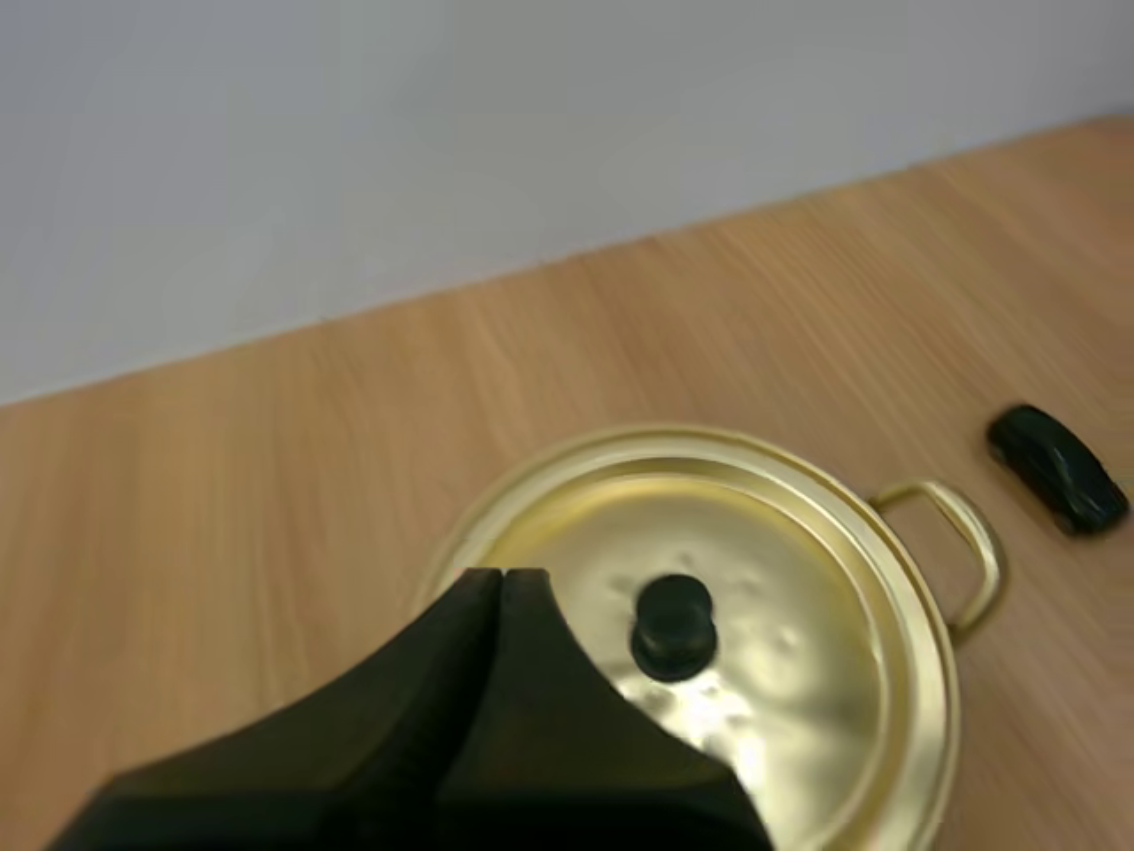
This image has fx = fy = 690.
**Question:** Does the width of the knob exceed 6.2 centimetres? Return a boolean.
**Answer:** False

**Question:** Give the depth of the car relative to the camera.
**Answer:** The car sits about 31 centimetres away.

